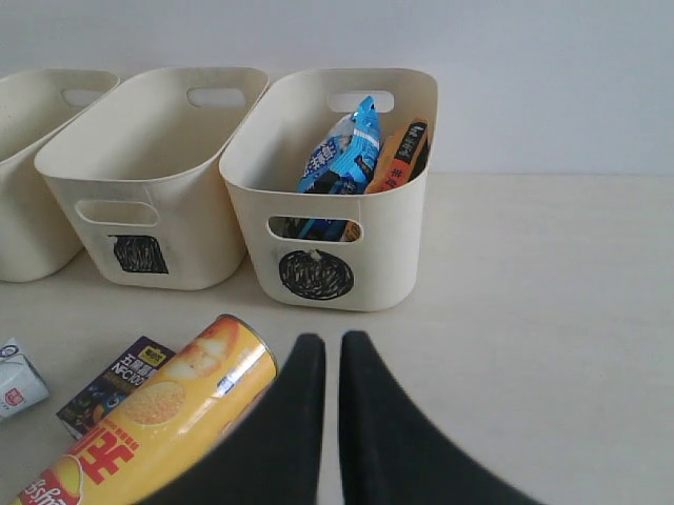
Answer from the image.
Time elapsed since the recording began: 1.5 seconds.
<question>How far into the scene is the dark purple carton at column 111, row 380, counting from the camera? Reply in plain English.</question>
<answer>The photo places the dark purple carton at column 111, row 380 at a depth of 418 mm.</answer>
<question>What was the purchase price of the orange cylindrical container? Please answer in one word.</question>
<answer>Unknown</answer>
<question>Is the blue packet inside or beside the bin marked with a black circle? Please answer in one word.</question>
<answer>Inside</answer>
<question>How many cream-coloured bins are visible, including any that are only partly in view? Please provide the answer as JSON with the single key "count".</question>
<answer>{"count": 3}</answer>
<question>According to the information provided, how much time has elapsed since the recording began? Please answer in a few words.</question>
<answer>1.5 seconds</answer>
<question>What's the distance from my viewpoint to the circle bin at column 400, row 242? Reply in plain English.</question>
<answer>The camera is separated from the circle bin at column 400, row 242 by 428 mm.</answer>
